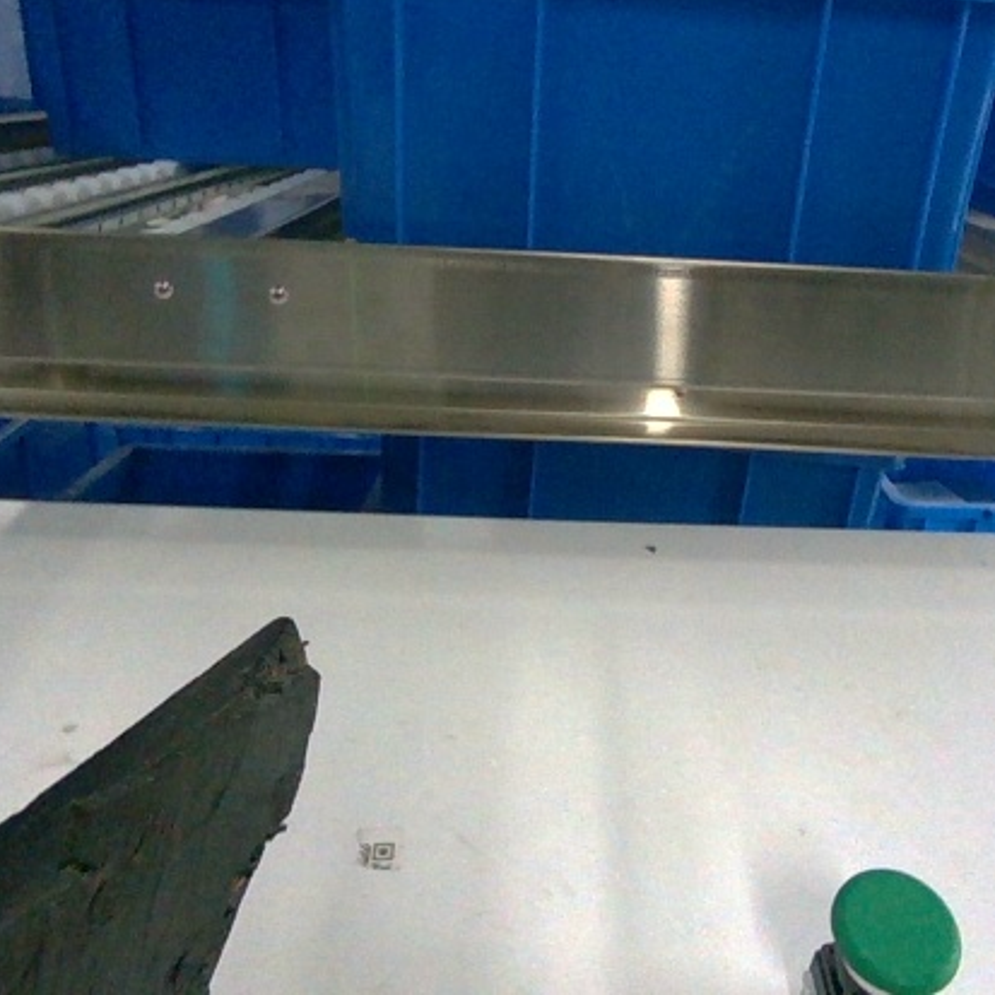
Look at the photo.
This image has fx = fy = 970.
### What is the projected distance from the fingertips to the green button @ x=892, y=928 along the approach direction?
9.6 centimeters more.

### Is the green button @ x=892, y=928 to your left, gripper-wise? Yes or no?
No

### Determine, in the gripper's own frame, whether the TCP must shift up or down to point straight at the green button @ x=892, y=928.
The gripper should go down.

